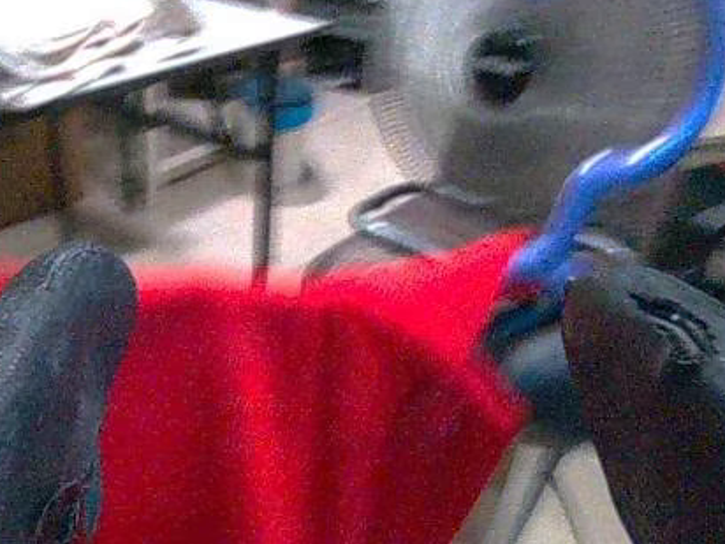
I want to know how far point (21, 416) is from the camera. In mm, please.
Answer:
Point (21, 416) sits about 63 mm away.
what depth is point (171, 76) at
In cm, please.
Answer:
88.2 cm, roughly.
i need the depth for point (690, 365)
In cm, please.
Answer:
The camera is 7.4 cm from point (690, 365).
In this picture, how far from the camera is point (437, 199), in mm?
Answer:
The depth is 1250 mm.
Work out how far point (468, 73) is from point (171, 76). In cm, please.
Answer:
Looks like 42.7 cm.
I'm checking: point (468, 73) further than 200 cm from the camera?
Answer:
No.
